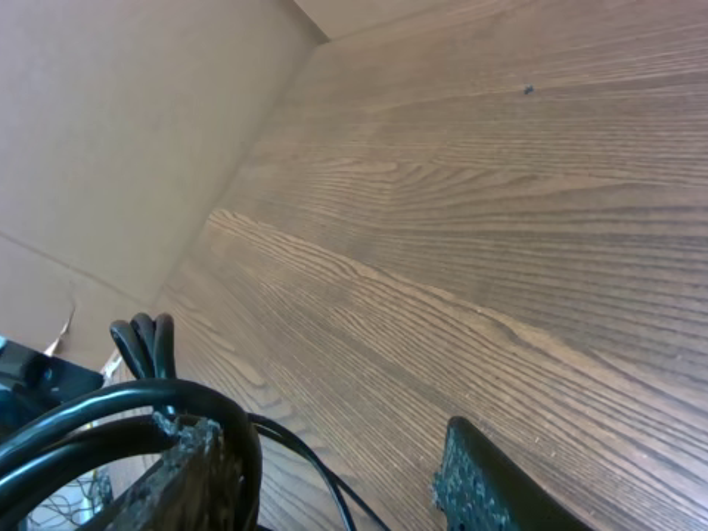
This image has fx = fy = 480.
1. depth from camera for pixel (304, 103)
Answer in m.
0.856 m
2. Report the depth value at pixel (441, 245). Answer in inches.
17.2 in
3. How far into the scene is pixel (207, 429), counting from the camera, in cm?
8.3 cm
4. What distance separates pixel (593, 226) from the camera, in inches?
13.3 in
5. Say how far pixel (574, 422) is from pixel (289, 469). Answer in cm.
26.0 cm
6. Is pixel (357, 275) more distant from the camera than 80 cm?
No
